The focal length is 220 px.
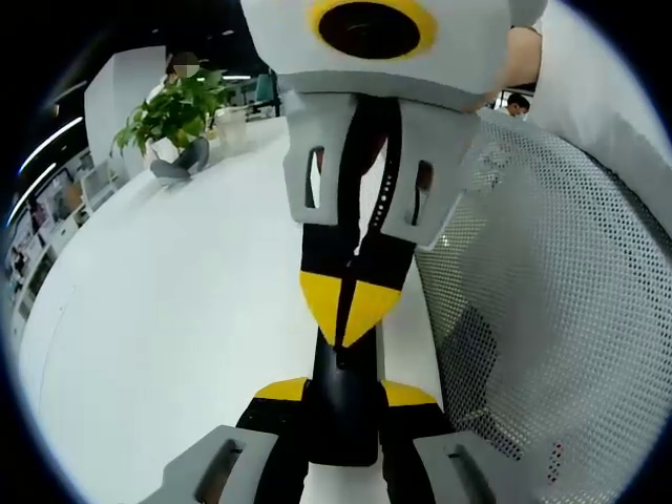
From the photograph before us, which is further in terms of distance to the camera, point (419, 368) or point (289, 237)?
point (289, 237)

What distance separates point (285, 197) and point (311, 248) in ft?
0.731

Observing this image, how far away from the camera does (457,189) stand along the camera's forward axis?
0.265 feet

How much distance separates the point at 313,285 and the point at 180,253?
0.217 m

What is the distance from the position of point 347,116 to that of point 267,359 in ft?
0.491

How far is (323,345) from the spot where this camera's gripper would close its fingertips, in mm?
23

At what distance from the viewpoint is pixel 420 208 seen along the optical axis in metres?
0.090

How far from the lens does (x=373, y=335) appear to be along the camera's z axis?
14.9 cm

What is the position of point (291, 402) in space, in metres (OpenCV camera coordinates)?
(-0.023, 0.054, 0.077)

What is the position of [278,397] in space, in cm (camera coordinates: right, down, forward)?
(-2.9, 5.3, 8.0)

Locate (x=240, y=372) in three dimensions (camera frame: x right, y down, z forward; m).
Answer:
(-0.074, 0.069, 0.129)

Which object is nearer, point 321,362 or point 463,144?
point 463,144

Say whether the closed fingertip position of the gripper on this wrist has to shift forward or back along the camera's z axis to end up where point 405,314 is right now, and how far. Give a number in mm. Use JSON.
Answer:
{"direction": "forward", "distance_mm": 39}

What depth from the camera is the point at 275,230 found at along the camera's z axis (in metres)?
0.238

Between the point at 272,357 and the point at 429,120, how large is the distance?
16.1 cm

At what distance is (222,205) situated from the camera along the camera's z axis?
0.949 ft

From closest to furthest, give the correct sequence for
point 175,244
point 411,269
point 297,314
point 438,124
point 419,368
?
point 438,124
point 419,368
point 297,314
point 411,269
point 175,244

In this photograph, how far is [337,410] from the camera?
0.111m

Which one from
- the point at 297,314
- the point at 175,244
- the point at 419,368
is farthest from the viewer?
the point at 175,244

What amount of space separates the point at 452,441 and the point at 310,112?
134 mm

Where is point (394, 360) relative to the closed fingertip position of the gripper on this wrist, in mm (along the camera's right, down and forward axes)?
(33, 9, 14)

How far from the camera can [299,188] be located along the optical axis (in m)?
0.093

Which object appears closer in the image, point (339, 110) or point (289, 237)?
point (339, 110)

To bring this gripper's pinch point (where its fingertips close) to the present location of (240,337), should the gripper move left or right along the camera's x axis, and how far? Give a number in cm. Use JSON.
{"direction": "left", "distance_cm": 7.8}

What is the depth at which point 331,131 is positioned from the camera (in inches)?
3.13

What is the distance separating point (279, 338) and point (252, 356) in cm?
2.4

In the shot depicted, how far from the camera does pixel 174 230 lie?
9.85 inches
